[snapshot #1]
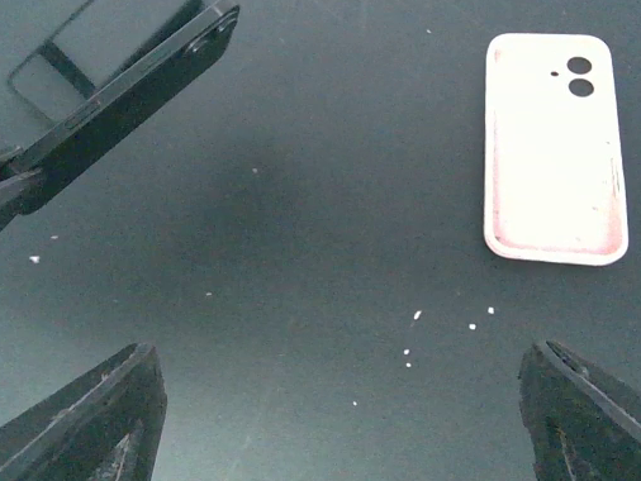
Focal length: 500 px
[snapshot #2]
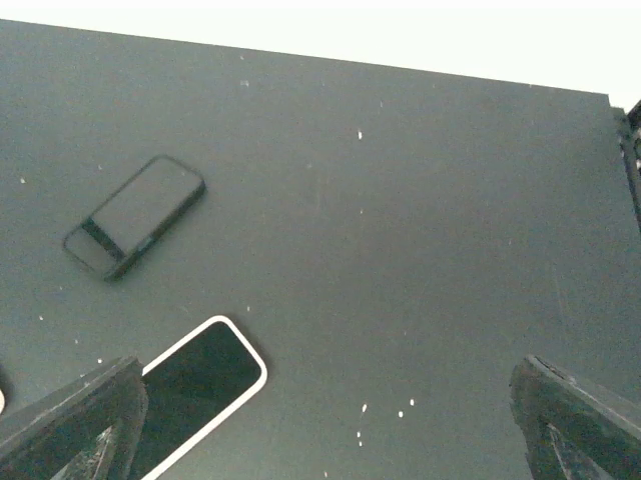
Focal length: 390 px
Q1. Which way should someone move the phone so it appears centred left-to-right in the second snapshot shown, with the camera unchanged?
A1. Right

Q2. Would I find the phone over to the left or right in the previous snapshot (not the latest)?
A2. Right

